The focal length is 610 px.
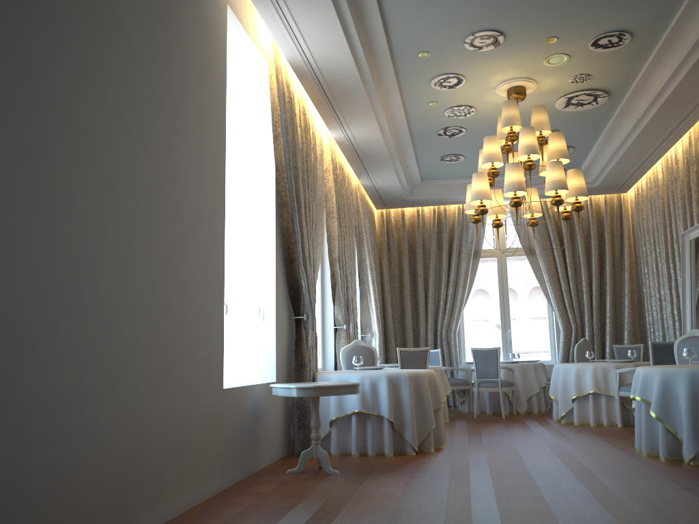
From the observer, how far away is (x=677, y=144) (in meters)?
9.39

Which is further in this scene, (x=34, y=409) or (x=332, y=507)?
(x=332, y=507)

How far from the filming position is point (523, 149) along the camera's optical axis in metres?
6.95

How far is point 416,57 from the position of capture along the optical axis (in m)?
6.84

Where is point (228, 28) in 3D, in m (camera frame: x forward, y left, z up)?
(5.68, 1.14, 2.19)

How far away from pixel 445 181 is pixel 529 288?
830cm

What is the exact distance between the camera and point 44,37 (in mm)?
2854

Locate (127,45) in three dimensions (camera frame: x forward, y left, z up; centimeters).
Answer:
(360, 132, 129)

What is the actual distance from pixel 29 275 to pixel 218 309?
6.97 ft

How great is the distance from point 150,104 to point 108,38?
20.2 inches

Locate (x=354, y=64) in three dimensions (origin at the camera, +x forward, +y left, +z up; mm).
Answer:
(6420, -54, 2096)

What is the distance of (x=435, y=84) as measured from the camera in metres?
7.49

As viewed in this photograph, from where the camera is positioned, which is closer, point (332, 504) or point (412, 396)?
point (332, 504)

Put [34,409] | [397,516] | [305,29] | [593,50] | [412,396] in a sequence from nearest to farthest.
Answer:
1. [34,409]
2. [397,516]
3. [305,29]
4. [412,396]
5. [593,50]

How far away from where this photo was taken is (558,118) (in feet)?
28.5

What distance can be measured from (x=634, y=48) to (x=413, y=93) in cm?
258

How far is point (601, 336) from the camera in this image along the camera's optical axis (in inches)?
462

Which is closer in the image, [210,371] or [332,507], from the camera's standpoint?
[332,507]

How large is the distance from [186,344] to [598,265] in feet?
31.7

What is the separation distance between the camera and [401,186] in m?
11.1

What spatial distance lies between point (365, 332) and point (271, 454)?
5.64 metres

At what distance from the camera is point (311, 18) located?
5.54 m

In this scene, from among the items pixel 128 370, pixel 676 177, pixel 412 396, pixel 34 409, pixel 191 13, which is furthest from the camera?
pixel 676 177
